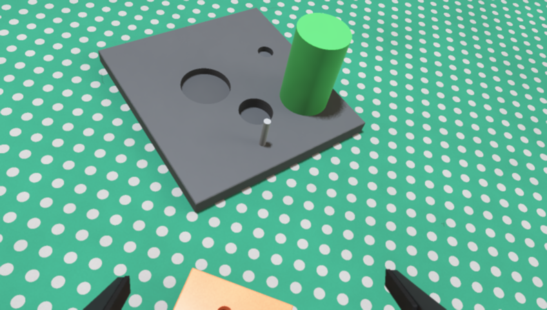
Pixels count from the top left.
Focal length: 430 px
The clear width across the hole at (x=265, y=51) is 1cm.
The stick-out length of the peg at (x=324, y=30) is 5cm.
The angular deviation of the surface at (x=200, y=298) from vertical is 90°.
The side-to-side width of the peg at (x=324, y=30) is 3cm.
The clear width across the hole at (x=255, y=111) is 2cm.
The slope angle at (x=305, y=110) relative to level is 90°.
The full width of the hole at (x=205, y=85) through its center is 3cm.
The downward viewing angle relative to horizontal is 53°.
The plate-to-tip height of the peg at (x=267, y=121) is 2cm.
